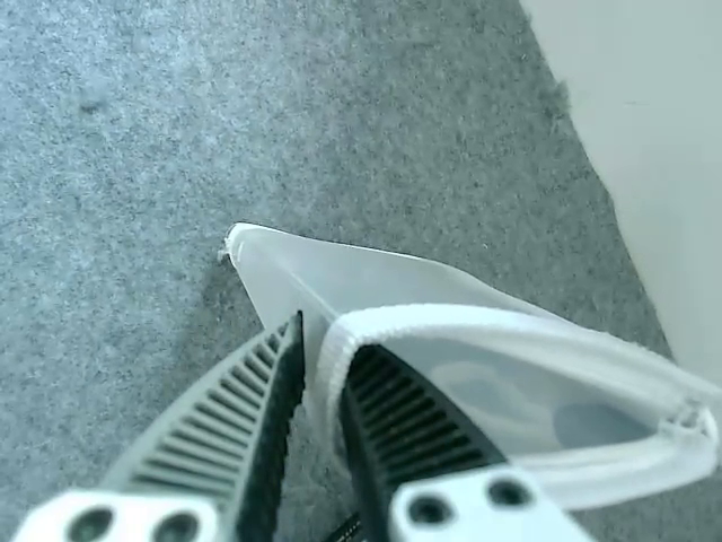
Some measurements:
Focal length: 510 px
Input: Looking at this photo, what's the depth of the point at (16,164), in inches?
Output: 10.2
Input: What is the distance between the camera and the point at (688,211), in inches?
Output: 16.0
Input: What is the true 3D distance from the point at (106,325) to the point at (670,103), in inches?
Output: 16.5
